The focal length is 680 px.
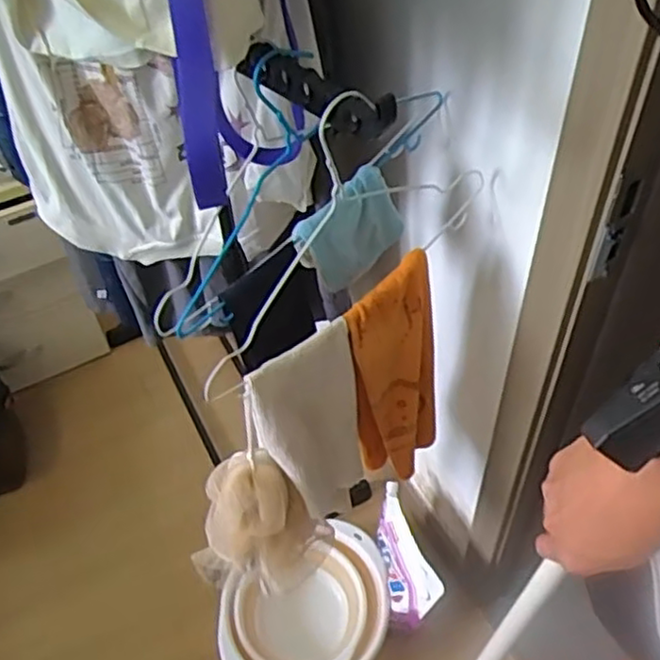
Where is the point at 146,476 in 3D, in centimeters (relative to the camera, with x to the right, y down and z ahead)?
(-40.6, 32.5, 152.4)

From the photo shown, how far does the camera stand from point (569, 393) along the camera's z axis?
2.691 feet

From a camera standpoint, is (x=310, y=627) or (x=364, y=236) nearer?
(x=364, y=236)

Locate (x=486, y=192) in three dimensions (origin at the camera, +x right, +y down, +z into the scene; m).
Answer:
(0.176, -0.154, 0.763)

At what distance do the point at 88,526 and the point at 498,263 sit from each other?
1.07 m

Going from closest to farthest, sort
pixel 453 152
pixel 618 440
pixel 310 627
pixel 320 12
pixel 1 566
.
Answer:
pixel 618 440, pixel 320 12, pixel 453 152, pixel 310 627, pixel 1 566

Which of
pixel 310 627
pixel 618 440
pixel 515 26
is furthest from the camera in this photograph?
pixel 310 627

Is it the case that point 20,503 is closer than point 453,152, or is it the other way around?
point 453,152

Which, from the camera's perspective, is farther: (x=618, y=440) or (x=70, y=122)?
(x=70, y=122)

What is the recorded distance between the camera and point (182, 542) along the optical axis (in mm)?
1449

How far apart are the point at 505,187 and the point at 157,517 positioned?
1075 millimetres

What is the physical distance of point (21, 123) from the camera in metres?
0.82

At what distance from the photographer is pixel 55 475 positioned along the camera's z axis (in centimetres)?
150.8

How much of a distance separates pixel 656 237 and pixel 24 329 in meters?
1.37

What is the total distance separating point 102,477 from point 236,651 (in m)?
0.54

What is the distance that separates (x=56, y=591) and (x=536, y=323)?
108.9 centimetres

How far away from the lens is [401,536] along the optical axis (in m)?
1.18

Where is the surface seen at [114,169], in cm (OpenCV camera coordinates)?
(-27.2, -20.4, 86.1)

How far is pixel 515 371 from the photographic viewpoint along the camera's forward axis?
0.85 metres

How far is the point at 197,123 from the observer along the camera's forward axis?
62.9cm

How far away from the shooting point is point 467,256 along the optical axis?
2.856ft

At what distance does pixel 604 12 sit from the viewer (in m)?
0.52

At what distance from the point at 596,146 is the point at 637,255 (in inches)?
6.04
